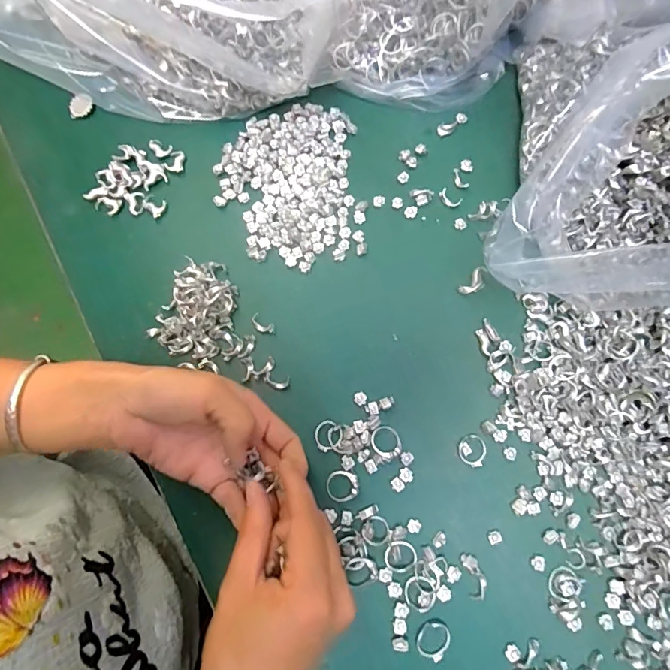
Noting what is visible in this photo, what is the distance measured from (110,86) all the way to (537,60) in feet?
1.158

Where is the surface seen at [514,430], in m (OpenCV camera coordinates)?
(0.131, 0.070, 0.332)

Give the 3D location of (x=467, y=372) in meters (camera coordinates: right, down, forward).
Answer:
(0.100, 0.029, 0.343)

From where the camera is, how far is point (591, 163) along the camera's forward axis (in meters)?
0.327

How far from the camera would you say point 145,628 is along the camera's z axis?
268 millimetres

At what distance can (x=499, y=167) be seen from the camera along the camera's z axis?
0.380m

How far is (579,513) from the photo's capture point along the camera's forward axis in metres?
0.318

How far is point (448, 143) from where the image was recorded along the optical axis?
389 mm

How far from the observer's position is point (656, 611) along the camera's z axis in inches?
11.90

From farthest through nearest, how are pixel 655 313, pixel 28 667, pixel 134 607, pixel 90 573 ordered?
pixel 655 313, pixel 134 607, pixel 90 573, pixel 28 667

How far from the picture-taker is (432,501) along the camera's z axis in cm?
32.1

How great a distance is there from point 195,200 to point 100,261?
92 millimetres

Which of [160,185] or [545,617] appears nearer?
[545,617]

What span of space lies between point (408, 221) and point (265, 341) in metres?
0.152

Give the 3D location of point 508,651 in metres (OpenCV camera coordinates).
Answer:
(0.114, 0.208, 0.298)

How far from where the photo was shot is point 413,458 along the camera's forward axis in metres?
0.327

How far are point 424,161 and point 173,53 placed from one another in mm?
221

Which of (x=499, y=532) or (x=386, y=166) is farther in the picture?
(x=386, y=166)

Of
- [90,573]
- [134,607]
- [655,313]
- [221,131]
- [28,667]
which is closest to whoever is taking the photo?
[28,667]

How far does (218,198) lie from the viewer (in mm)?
375

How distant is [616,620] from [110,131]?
0.535 meters

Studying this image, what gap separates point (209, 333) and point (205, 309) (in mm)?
20
